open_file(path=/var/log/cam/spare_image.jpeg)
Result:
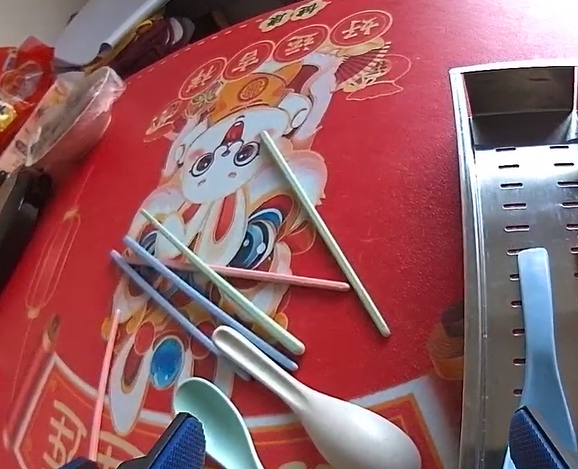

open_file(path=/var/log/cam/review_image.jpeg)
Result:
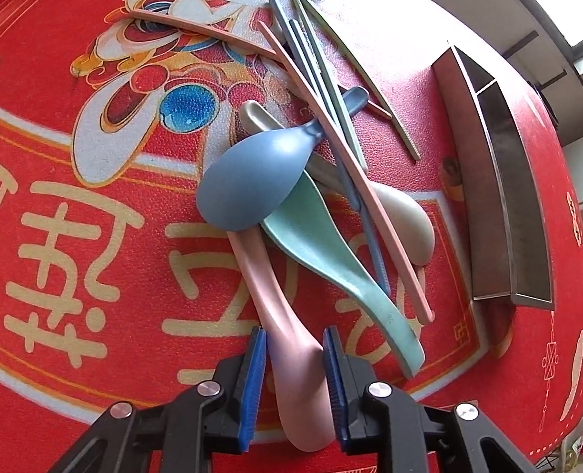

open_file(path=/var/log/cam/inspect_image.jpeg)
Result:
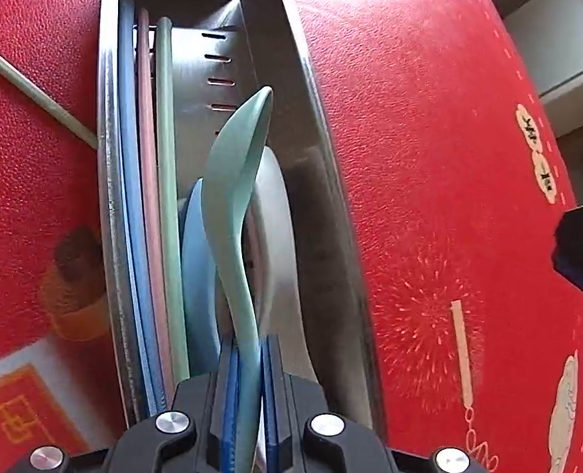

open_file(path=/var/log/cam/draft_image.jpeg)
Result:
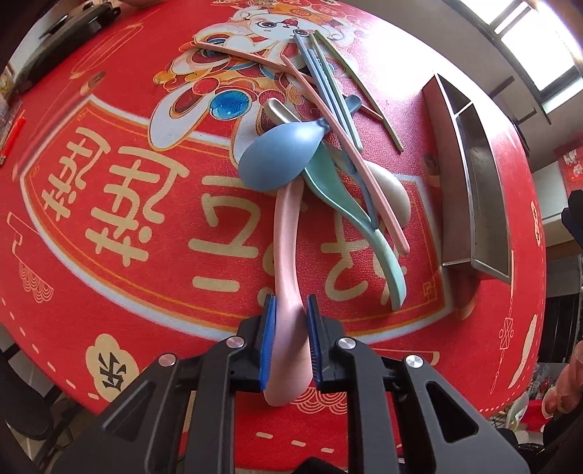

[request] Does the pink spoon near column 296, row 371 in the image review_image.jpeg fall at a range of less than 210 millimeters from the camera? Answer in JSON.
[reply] {"answer": true}
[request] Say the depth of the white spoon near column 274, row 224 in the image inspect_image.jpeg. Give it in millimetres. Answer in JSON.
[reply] {"answer_mm": 160}
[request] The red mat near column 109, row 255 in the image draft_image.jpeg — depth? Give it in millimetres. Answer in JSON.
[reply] {"answer_mm": 117}
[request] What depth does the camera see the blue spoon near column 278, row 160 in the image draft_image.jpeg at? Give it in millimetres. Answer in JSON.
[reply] {"answer_mm": 119}
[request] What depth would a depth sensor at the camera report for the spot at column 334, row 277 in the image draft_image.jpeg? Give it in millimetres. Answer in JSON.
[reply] {"answer_mm": 147}
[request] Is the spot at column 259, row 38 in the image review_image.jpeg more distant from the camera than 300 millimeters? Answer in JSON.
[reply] {"answer": false}
